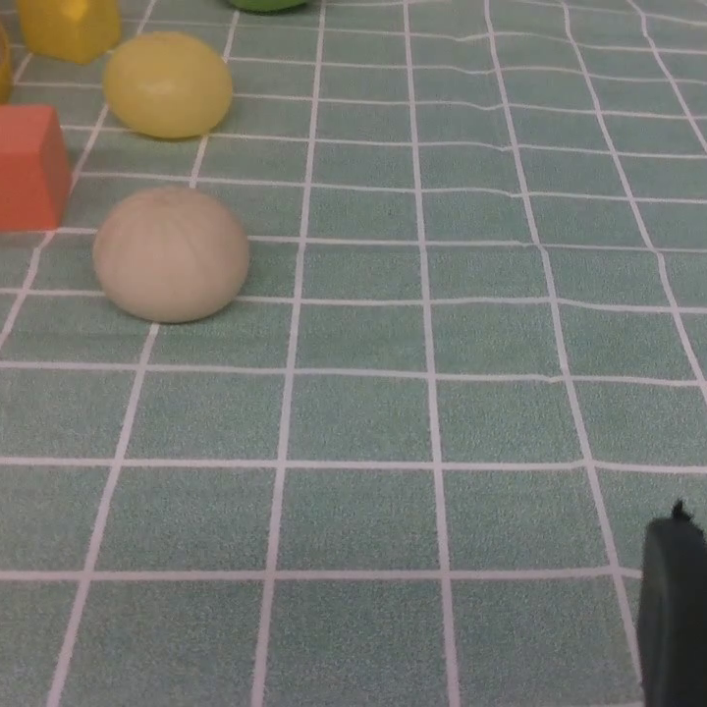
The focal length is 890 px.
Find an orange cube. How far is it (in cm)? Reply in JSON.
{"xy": [4, 167], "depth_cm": 33.2}
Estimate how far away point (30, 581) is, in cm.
23.8
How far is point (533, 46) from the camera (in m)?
0.51
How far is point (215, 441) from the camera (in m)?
0.28
